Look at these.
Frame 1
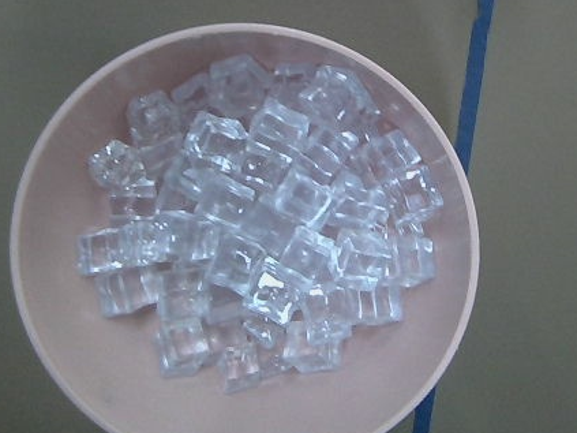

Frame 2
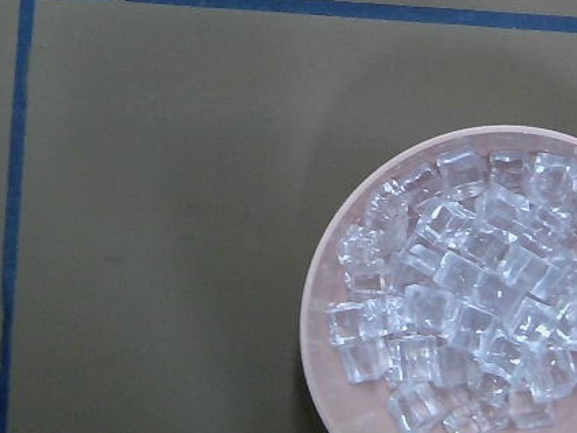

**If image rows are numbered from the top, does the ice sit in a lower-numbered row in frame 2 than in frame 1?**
no

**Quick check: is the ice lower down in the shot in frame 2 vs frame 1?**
yes

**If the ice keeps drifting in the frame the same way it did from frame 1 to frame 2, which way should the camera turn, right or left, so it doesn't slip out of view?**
right

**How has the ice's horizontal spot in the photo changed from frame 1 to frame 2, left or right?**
right

